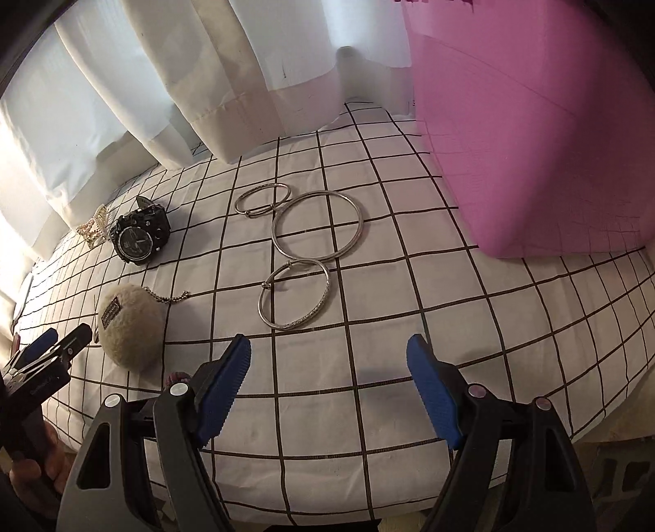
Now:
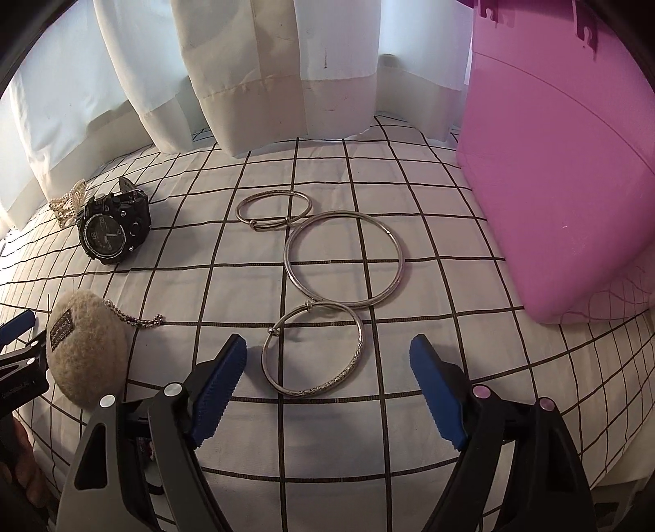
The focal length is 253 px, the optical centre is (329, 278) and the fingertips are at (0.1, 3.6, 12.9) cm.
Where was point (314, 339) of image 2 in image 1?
[296, 287]
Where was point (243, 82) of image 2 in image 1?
[222, 103]
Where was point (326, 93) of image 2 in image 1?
[292, 97]
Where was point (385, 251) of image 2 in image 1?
[348, 216]
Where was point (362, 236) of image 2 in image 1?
[330, 208]
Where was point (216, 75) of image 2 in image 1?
[199, 102]
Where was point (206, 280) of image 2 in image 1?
[217, 260]
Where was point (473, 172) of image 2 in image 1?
[428, 137]
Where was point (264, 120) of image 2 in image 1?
[246, 129]
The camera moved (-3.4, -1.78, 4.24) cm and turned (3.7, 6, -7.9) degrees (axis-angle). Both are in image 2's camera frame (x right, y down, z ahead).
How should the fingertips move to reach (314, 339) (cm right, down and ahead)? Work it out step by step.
In image 1: (296, 287)
Lens distortion: small
With the camera's turn undone = (296, 287) rotated by (-3.7, -6, 7.9) degrees = (266, 297)
Disparity in x = 266 − 314 = -48 px
Pixels from centre = 266 − 329 = -63 px
Depth = (focal length × move right − pixels from centre × move ahead) / disparity = (253 × (-3.4) − (-63) × 4.24) / (-48) = (-860.2 − (-267.12)) / (-48) = -593.08 / (-48) = 12.4 cm
Right of the camera = (x − centre x) × depth / focal length = (314 − 329) × 12.4 / 253 = -0.7 cm
Down from the camera = (y − centre y) × depth / focal length = (339 − 278) × 12.4 / 253 = 3.0 cm
From the fingertips = (right, down, depth) − fingertips = (-0.7, 3.0, 12.4) − (0.1, 3.6, 12.9) = (-0.8, -0.6, -0.5) cm
Would closing now pinch that exact spot? yes
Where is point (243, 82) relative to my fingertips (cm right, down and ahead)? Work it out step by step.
In image 1: (222, 103)
Lens distortion: too large to triangulate
Depth ≈ 16.0 cm
Right of the camera ≈ -7.4 cm
Down from the camera ≈ -17.0 cm
From the fingertips = (right, down, depth) − fingertips = (-7.4, -17.0, 16.0) − (0.1, 3.6, 12.9) = (-7.5, -20.6, 3.1) cm
Would closing now pinch that exact spot? no
